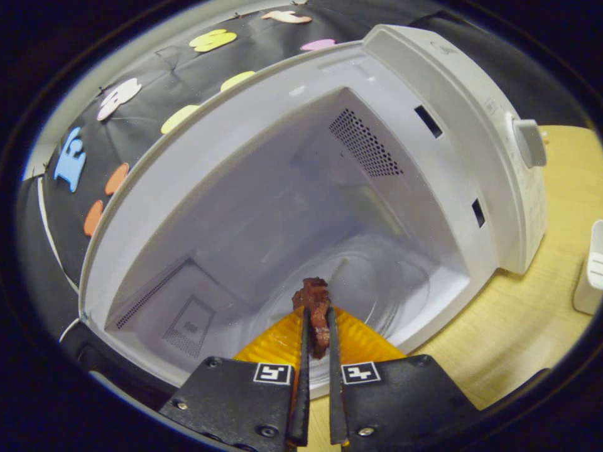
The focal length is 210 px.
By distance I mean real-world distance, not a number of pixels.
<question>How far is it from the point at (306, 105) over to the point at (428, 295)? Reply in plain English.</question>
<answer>From the point at (306, 105) to the point at (428, 295) it is 0.194 metres.</answer>
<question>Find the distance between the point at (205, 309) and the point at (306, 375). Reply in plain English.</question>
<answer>Taking depth into account, the point at (205, 309) and the point at (306, 375) are 0.304 metres apart.</answer>
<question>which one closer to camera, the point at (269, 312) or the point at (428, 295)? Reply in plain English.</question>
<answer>Out of the point at (269, 312) and the point at (428, 295), closest to the camera is the point at (428, 295).</answer>
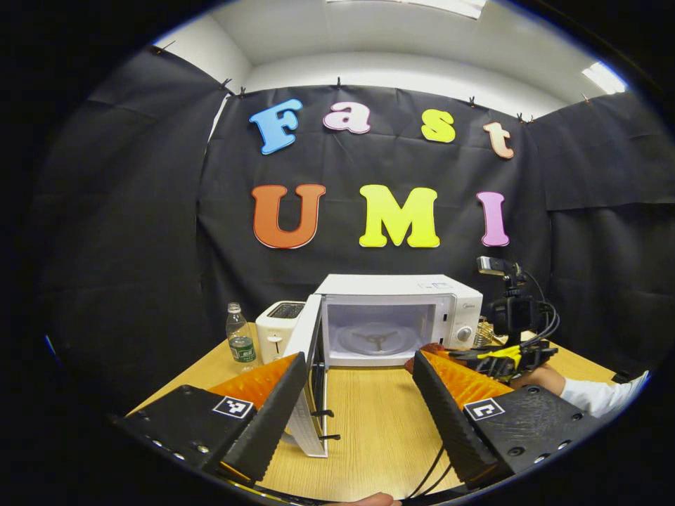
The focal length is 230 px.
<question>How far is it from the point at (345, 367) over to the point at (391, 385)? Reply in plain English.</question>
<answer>From the point at (345, 367) to the point at (391, 385) it is 0.134 metres.</answer>
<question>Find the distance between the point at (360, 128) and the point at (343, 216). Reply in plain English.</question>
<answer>Taking depth into account, the point at (360, 128) and the point at (343, 216) are 0.482 metres apart.</answer>
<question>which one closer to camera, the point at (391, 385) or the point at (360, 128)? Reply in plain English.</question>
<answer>Out of the point at (391, 385) and the point at (360, 128), closest to the camera is the point at (391, 385).</answer>
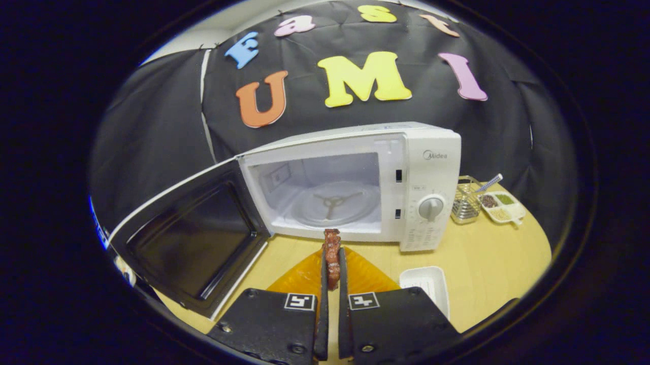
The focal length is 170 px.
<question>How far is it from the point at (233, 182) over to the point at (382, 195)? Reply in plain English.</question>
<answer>From the point at (233, 182) to the point at (382, 195) it is 0.300 metres.</answer>
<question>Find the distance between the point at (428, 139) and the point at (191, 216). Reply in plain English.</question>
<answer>Taking depth into account, the point at (428, 139) and the point at (191, 216) are 0.388 metres apart.</answer>
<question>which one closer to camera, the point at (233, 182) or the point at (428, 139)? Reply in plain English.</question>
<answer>Out of the point at (233, 182) and the point at (428, 139), closest to the camera is the point at (428, 139).</answer>
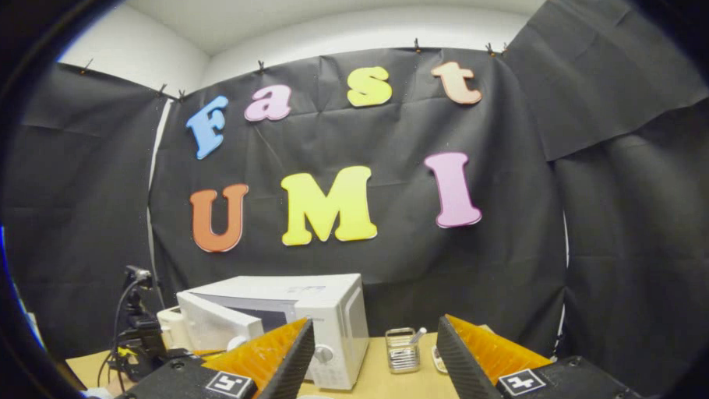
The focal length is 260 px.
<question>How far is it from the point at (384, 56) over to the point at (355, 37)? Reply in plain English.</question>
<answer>From the point at (384, 56) to the point at (355, 37) it is 0.388 metres.</answer>
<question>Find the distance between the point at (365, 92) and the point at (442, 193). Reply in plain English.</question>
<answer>Taking depth into account, the point at (365, 92) and the point at (442, 193) are 0.599 metres apart.</answer>
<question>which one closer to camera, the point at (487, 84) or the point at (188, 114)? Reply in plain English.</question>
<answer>Out of the point at (487, 84) and the point at (188, 114), closest to the camera is the point at (487, 84).</answer>
